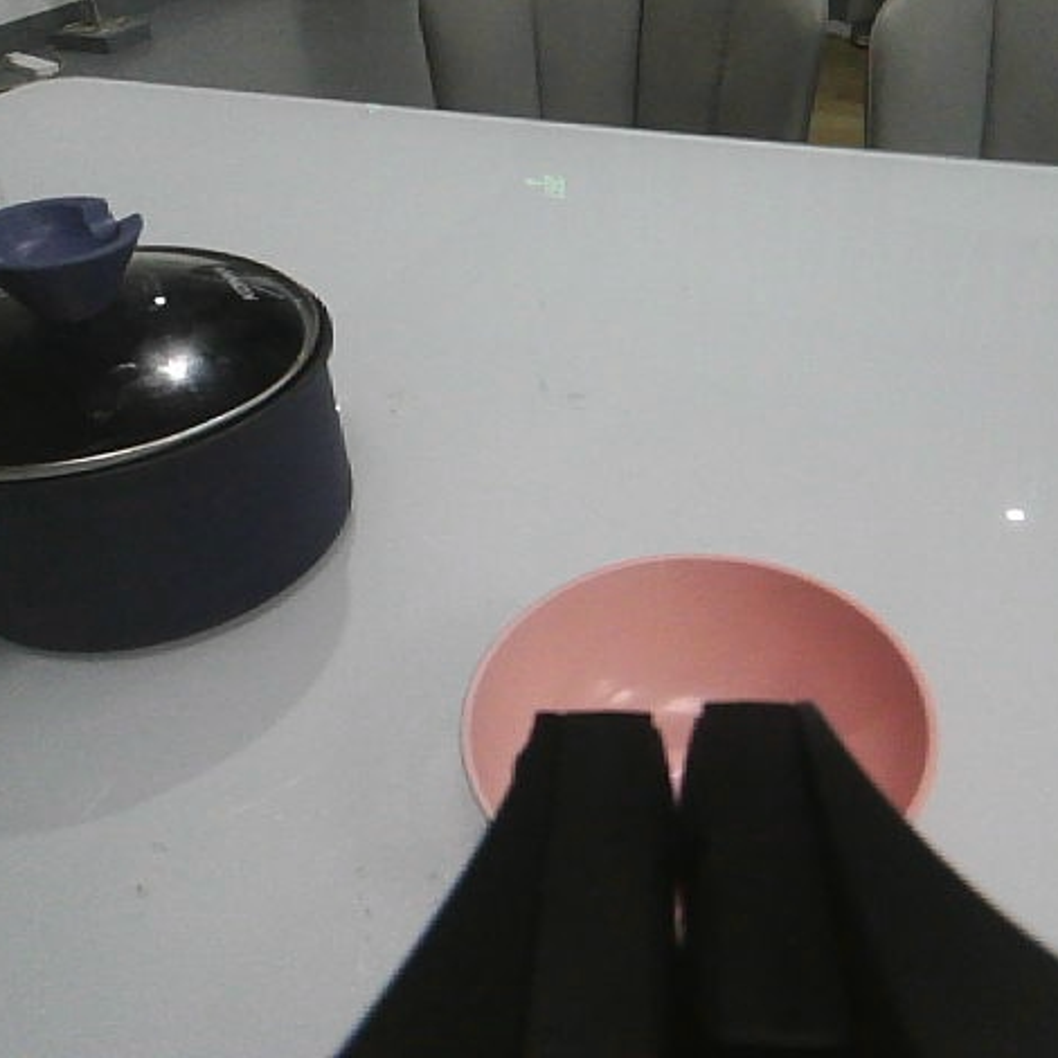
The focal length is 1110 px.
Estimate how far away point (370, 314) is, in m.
0.64
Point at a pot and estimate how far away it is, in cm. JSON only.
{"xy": [145, 473], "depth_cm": 37.1}
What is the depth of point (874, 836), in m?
0.09
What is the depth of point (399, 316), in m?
0.64
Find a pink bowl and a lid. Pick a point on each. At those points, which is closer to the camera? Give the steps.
Pink bowl: at (665, 635), depth ≈ 37.5 cm
Lid: at (203, 332), depth ≈ 42.7 cm
Depths: 37.5 < 42.7
Closer to the camera: pink bowl
